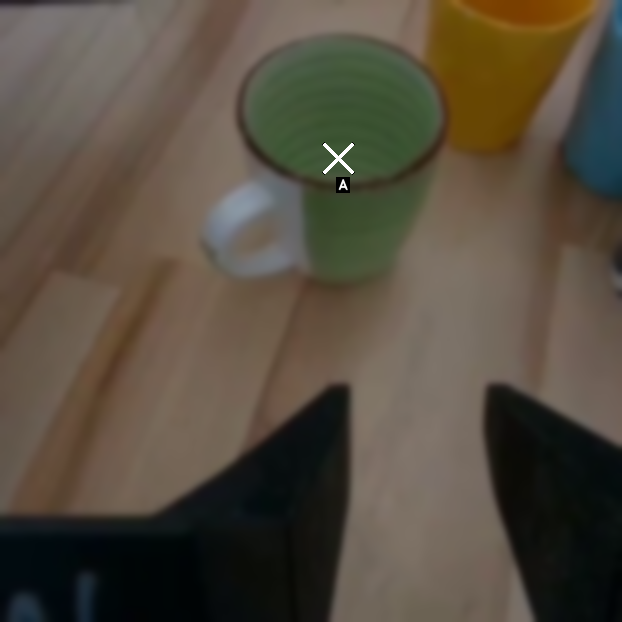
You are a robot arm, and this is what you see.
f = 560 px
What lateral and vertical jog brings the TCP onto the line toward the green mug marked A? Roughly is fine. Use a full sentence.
The horizontal and vertical correction to target the green mug marked A is 0.03 meters left and 0.03 meters up.
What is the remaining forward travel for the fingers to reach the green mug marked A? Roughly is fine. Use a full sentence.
To be level with the green mug marked A, the gripper must still advance 0.20 meters.
